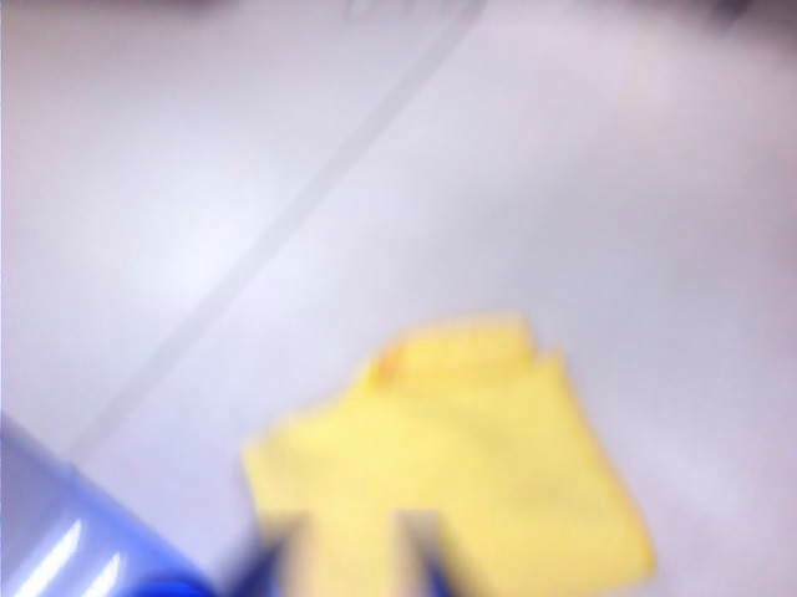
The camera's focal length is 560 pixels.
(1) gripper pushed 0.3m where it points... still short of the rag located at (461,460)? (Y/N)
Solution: N
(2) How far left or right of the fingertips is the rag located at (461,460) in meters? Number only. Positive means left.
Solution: -0.035
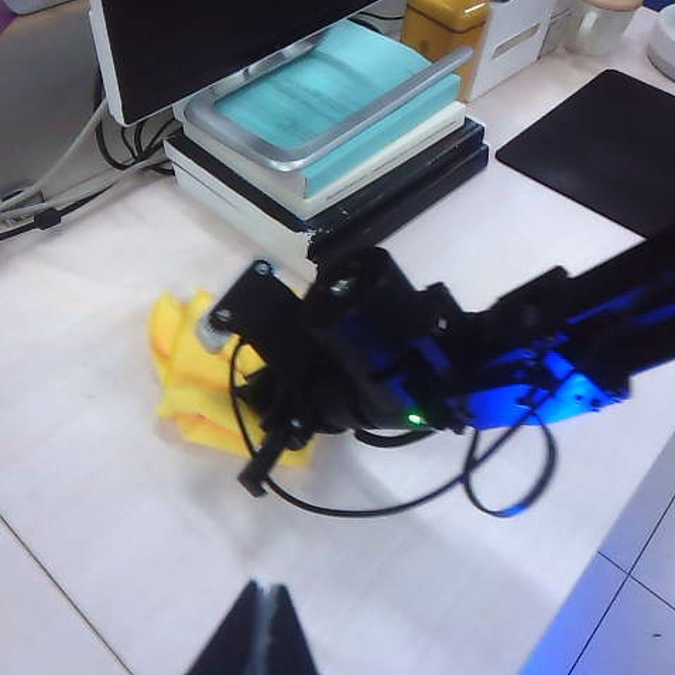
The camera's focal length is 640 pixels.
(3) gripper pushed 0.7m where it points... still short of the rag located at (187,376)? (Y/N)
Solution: N
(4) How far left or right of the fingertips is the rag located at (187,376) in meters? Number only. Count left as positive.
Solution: +0.105
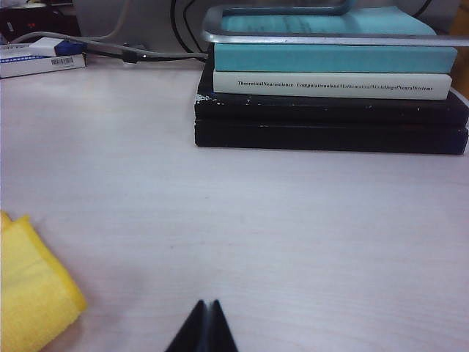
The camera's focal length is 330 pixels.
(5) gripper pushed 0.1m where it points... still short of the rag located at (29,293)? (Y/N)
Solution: N
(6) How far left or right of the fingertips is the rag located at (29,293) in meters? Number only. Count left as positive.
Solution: +0.111
